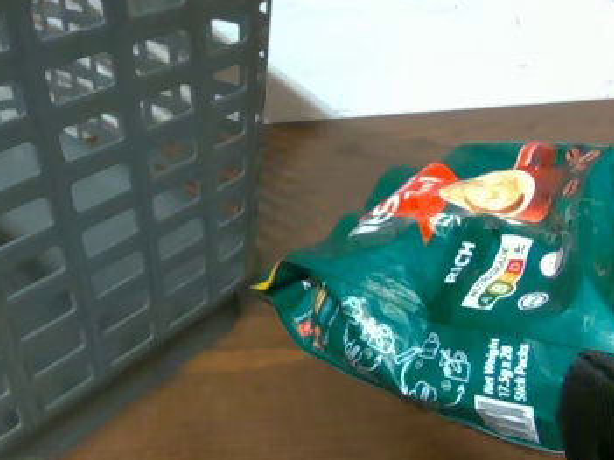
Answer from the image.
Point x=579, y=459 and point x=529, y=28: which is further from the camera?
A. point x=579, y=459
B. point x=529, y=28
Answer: B.
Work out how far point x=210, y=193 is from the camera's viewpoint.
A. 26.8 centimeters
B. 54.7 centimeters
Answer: A.
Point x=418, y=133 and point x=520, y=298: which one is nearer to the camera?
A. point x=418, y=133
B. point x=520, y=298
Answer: B.
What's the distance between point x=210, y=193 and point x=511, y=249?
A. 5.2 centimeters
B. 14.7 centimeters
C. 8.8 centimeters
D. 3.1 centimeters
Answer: B.
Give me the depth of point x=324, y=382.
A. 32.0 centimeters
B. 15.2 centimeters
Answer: A.
